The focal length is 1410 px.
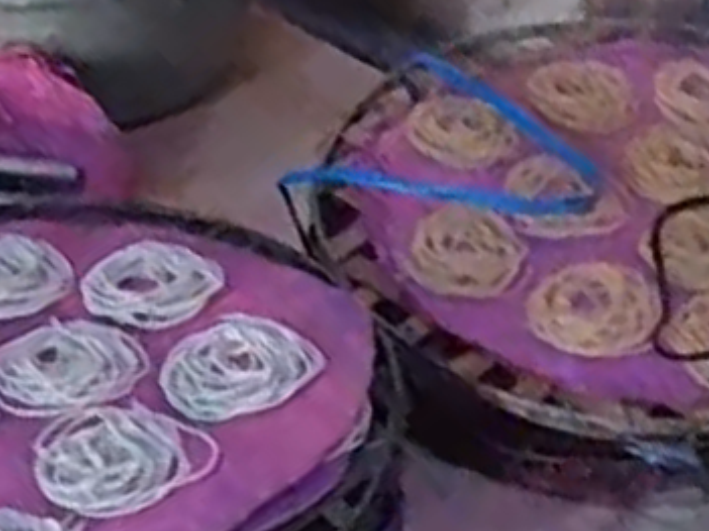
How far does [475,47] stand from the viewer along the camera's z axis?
41.73 inches

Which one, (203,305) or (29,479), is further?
(203,305)

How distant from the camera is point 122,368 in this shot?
76.1cm

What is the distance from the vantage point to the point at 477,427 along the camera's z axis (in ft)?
2.536

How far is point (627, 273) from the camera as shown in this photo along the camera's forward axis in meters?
0.834

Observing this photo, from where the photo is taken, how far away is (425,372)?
2.579 feet

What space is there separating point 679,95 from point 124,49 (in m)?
0.529

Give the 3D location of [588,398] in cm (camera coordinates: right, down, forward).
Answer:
(13.1, 7.5, 77.9)

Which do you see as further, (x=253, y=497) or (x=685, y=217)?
(x=685, y=217)

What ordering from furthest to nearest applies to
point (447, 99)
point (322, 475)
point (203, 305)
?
1. point (447, 99)
2. point (203, 305)
3. point (322, 475)

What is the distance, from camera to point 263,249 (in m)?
0.875

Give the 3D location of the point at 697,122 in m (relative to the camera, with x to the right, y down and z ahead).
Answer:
(0.239, -0.100, 0.963)

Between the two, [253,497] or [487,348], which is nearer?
[253,497]

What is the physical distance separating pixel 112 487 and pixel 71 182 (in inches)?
16.44

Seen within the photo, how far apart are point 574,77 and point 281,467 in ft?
1.456

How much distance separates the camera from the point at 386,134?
977 millimetres

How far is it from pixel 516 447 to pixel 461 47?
0.377 meters

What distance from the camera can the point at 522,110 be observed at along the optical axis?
96.1 cm

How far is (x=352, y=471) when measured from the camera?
2.245 feet

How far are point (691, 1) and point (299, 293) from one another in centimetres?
52.0

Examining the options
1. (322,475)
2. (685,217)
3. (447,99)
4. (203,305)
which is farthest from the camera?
(447,99)

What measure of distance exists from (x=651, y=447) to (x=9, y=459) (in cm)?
33.9

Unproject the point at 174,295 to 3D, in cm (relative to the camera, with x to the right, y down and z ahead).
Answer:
(-10.1, 1.7, 81.0)
